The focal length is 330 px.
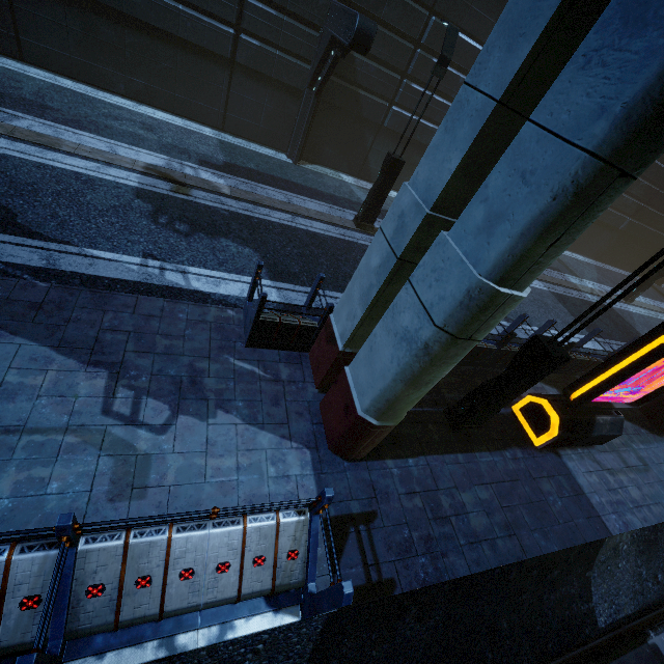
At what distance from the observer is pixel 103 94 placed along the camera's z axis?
11000 millimetres

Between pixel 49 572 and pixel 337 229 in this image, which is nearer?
pixel 49 572

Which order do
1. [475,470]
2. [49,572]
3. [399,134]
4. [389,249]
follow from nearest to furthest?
1. [49,572]
2. [389,249]
3. [475,470]
4. [399,134]

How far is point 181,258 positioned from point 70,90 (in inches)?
328

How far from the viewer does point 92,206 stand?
23.4ft

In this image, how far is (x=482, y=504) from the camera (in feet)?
19.0

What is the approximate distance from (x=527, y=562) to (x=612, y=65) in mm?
6719

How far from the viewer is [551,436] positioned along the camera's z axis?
22.5ft

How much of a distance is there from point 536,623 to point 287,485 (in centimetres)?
508

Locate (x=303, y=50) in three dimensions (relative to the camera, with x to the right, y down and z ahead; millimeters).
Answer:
(-980, -9671, 11398)

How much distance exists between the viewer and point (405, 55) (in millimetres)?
12109

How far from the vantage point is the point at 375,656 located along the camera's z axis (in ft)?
14.5

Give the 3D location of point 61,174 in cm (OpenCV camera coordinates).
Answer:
(-606, -352, 744)

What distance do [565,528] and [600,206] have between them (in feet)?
20.6

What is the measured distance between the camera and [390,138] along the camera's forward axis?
14367mm

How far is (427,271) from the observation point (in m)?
3.60

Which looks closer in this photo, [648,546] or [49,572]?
[49,572]

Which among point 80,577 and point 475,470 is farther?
point 475,470

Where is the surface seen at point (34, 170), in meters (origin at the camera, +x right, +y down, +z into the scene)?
(-6.44, -3.49, 7.19)

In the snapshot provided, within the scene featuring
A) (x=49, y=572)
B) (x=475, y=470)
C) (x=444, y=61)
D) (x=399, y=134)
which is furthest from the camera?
(x=399, y=134)

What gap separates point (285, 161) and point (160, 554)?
13.5 meters

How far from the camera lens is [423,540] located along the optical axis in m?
4.97

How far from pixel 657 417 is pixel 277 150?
52.6 ft
